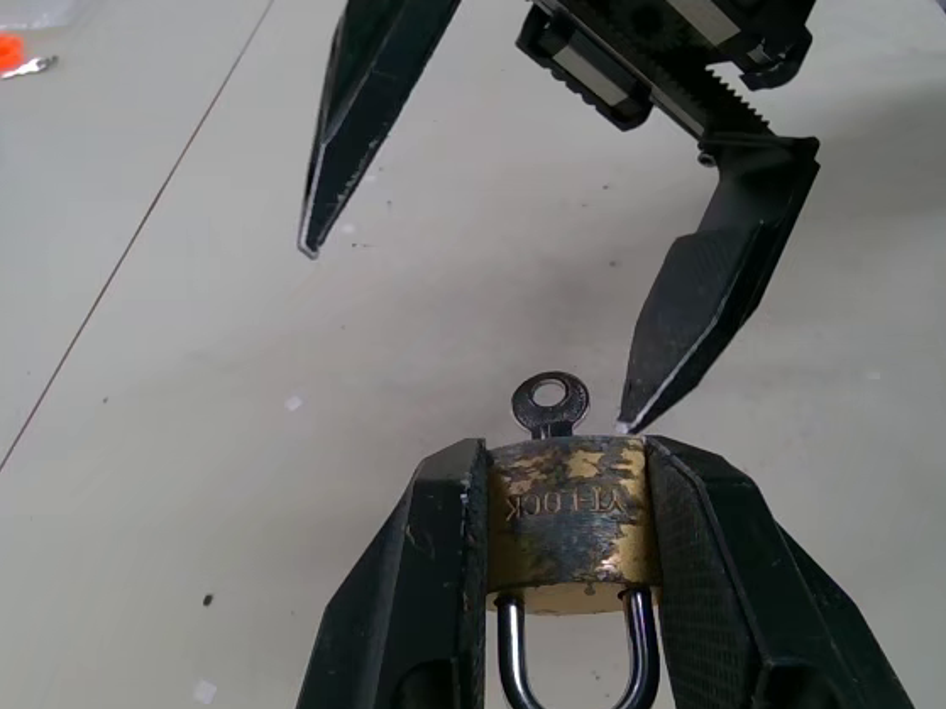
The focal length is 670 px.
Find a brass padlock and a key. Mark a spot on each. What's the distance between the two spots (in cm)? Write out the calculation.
Brass padlock: pixel (567, 530), depth ≈ 8.8 cm
Key: pixel (550, 406), depth ≈ 10.6 cm
Difference in the image plane ≈ 1.6 cm
Depth difference = 10.6 − 8.8 = 1.8 cm
Distance = √(difference in the image plane² + depth difference²) = √(1.6² + 1.8²) = 2.4 cm
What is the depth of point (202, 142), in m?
0.33
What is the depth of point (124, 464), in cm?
21.4
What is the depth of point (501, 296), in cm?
23.9
